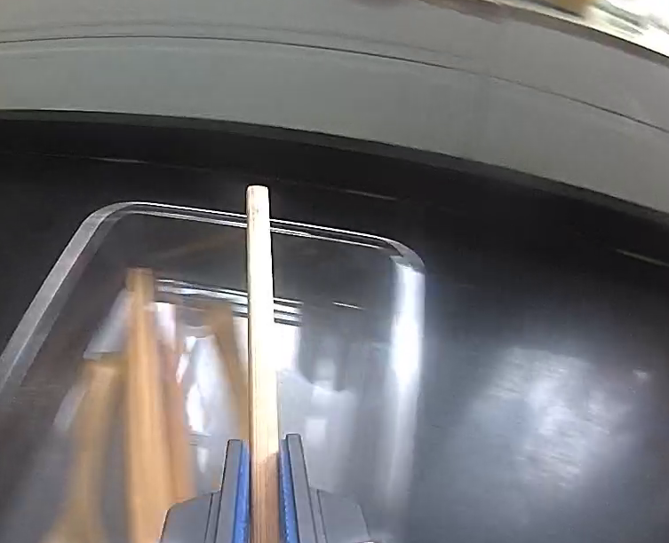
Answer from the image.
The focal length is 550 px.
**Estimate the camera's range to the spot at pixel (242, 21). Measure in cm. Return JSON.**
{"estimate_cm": 37}

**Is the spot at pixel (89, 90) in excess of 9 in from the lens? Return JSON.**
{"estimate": true}

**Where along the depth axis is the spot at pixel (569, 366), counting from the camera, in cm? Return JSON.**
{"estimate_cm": 35}

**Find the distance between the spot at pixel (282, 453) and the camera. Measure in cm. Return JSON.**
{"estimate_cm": 12}

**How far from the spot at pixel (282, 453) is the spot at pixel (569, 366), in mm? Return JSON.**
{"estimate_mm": 288}

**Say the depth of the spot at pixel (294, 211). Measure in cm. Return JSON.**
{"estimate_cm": 43}

